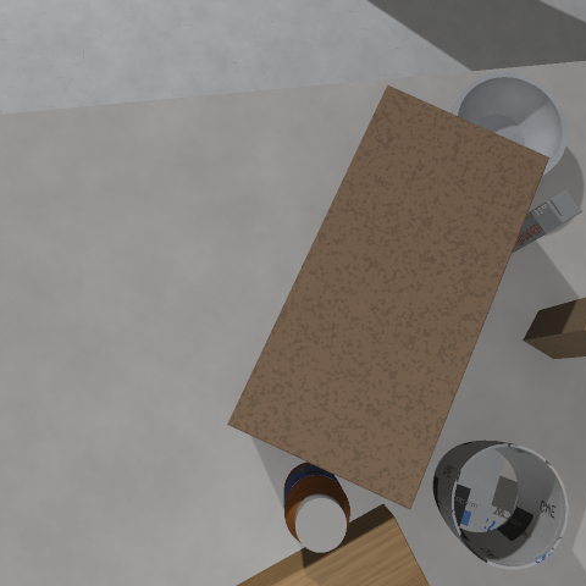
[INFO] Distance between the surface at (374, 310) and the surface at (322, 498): 11.5 centimetres
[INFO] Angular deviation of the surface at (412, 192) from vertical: 90 degrees
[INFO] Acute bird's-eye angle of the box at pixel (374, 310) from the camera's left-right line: 65 degrees
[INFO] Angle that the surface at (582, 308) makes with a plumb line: 0 degrees
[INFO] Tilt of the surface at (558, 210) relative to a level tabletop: 0 degrees
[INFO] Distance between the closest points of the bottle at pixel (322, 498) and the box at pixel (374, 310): 0.8 centimetres
